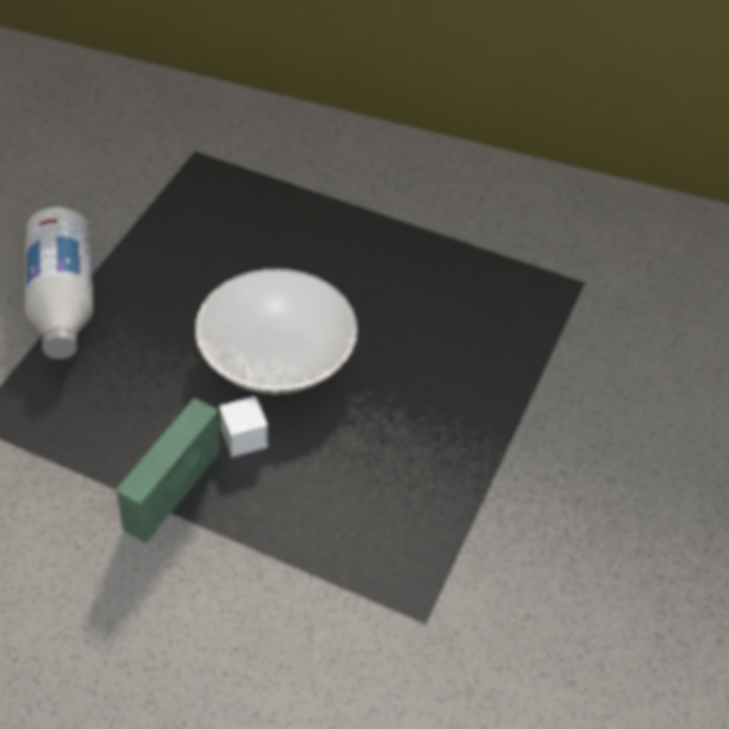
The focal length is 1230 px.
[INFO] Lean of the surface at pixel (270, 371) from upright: 89°
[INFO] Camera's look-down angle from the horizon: 50°
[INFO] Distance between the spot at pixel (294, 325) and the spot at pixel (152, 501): 10.2 inches
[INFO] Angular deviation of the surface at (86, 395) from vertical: 90°
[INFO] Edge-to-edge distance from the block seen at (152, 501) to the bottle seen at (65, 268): 5.5 inches
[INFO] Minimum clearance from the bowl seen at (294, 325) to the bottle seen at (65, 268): 4.0 inches
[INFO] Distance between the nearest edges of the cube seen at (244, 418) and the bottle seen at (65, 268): 5.9 inches
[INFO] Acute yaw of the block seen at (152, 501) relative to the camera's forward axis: 26°
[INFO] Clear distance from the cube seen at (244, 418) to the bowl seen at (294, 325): 0.3 inches
